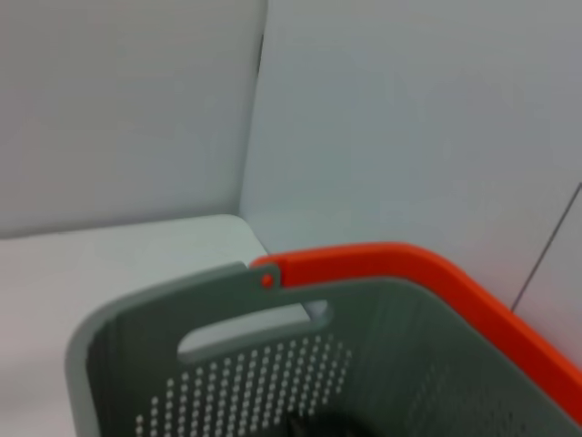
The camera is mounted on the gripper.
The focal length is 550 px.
What's the range from the camera to the point at (429, 355)? A rough figure will do.
It's roughly 16 inches from the lens.
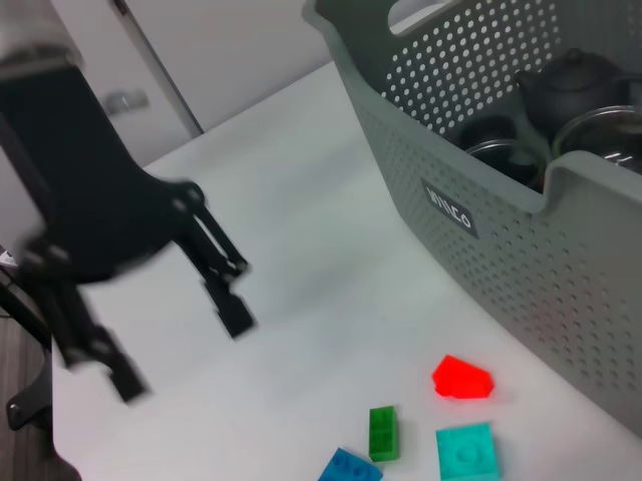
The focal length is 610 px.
What's the range from the camera to the point at (464, 401)? A rough figure will do.
It's roughly 15 inches from the lens.
